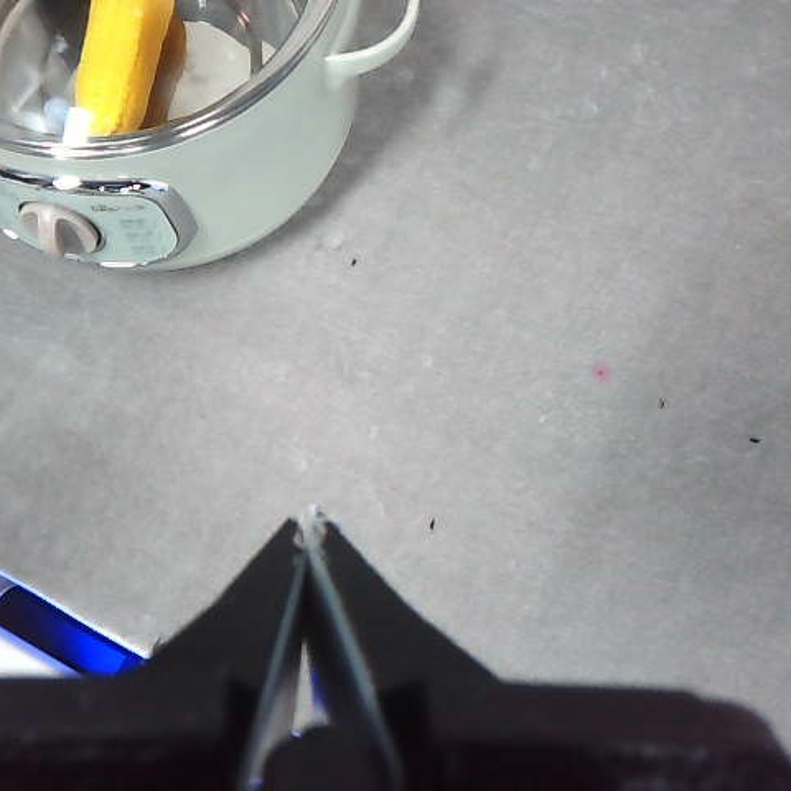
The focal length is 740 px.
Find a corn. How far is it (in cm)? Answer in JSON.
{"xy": [124, 56], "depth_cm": 39.8}
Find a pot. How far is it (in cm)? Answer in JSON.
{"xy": [252, 163], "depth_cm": 37.2}
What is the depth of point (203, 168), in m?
0.36
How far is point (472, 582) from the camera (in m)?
0.41
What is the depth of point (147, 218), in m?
0.37
